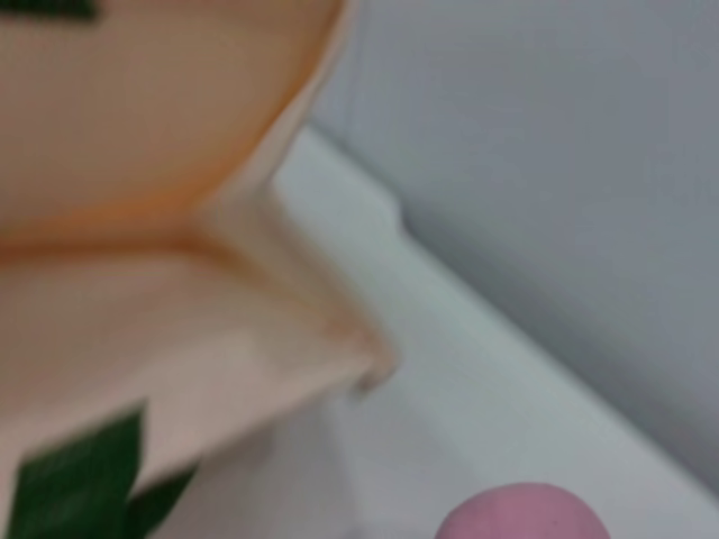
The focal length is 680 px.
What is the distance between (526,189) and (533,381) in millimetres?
122

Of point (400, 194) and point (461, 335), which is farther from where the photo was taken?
point (400, 194)

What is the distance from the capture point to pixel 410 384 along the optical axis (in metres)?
0.353

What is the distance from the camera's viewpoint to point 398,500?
29.5 centimetres

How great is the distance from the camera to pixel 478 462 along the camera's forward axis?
319mm

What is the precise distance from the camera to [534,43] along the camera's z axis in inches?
15.33

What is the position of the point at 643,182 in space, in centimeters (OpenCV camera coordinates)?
(14.0, -4.5, 34.7)

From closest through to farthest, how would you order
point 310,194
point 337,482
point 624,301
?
point 337,482, point 624,301, point 310,194

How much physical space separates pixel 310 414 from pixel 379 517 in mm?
61

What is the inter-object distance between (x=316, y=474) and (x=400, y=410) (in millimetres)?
58

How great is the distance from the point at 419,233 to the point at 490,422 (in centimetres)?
21.6

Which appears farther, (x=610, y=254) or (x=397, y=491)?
(x=610, y=254)

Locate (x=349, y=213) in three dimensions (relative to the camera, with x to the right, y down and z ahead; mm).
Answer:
(-12, -41, 488)

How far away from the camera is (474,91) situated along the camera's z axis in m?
0.439

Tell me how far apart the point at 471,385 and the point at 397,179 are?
22.3cm

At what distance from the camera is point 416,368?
36.3 cm

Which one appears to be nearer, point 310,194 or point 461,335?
point 461,335

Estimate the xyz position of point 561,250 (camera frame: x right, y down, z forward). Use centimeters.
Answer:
(11.6, -1.2, 40.9)

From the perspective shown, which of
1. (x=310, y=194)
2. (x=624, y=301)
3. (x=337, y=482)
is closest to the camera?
(x=337, y=482)

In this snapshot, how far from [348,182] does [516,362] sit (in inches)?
8.47

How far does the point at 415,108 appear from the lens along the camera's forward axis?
495 millimetres

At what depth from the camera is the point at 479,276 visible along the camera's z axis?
48.0 centimetres

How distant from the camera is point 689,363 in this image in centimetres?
35.3
